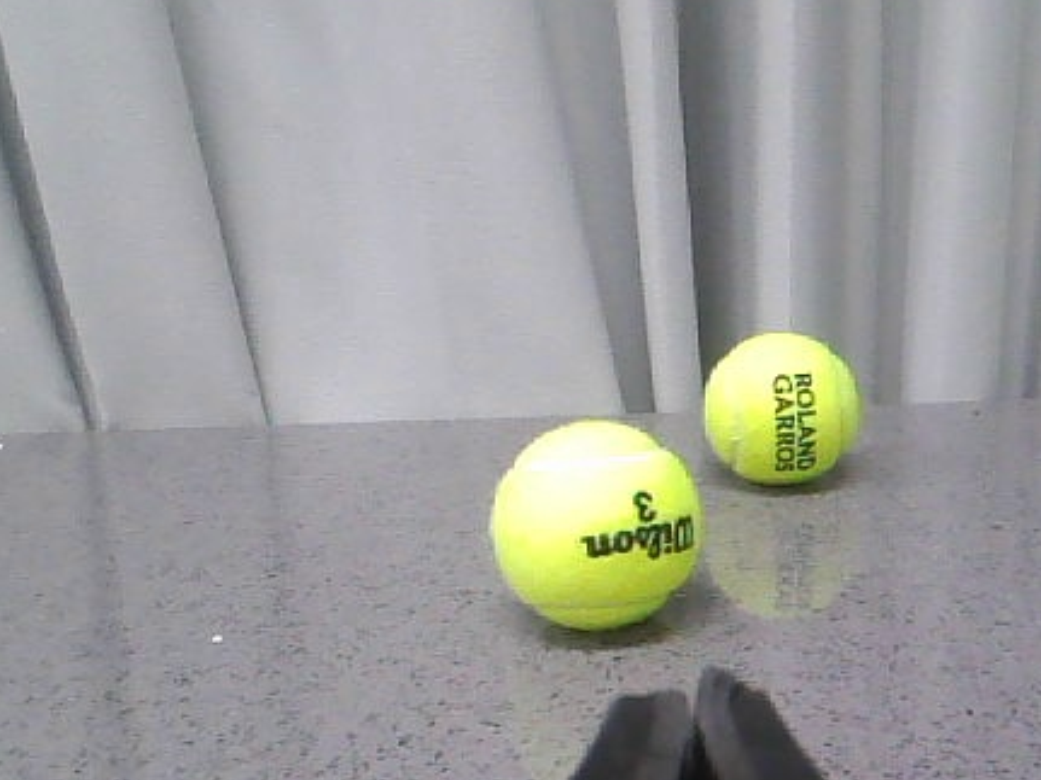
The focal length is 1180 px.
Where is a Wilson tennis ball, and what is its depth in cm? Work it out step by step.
Location: (597, 510)
Edges: (521, 598), (668, 452)
Span in the image = √((668 − 521)² + (598 − 452)²) = 207 px
Physical span ≈ 6.6 cm
Depth = focal length × physical span ÷ span in the image = 1180 × 6.6 ÷ 207 = 37.6 cm
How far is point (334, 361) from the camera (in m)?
0.649
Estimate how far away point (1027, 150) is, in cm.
63.1
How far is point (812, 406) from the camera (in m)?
0.496
